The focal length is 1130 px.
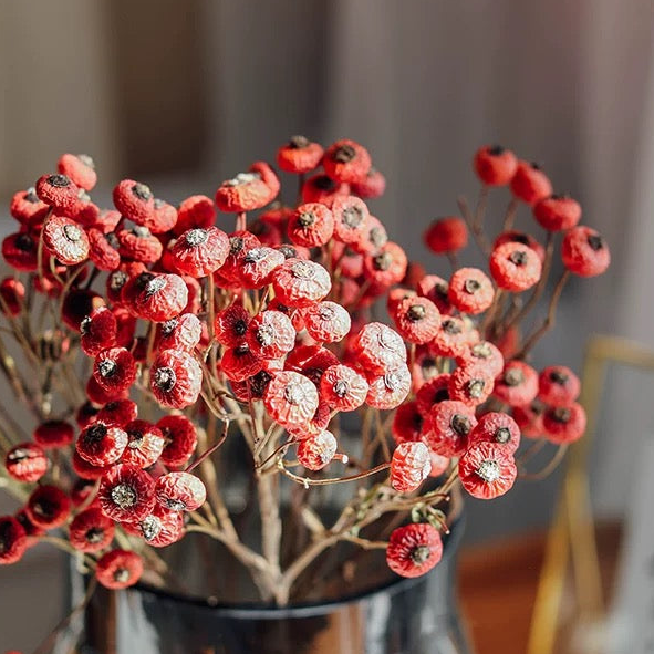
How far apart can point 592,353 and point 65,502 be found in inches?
15.2

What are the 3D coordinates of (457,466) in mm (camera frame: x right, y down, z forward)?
(41, 44, 354)

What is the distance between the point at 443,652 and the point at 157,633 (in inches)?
4.8

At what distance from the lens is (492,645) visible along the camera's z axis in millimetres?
761

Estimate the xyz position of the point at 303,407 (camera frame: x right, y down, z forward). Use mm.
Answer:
(-6, 23, 316)

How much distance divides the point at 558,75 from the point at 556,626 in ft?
1.60

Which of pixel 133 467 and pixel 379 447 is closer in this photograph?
pixel 133 467

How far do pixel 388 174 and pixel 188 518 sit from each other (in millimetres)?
696

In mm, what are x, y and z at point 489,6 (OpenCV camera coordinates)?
(145, -286, 1011)

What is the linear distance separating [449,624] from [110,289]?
8.3 inches

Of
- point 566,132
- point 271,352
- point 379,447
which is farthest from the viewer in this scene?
point 566,132

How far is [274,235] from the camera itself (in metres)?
0.44

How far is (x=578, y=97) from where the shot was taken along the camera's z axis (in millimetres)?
957

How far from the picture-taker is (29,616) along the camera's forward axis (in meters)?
1.25

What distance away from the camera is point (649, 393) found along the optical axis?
0.66m

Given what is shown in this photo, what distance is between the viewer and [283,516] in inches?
19.5

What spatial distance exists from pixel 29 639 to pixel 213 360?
39.9 inches

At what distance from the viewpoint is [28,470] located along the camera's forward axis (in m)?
0.39

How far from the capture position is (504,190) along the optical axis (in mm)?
1054

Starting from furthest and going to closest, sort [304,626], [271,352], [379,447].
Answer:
[379,447], [304,626], [271,352]

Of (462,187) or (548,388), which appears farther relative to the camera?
(462,187)

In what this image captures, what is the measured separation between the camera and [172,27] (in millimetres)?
1229

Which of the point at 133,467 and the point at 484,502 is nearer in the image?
the point at 133,467
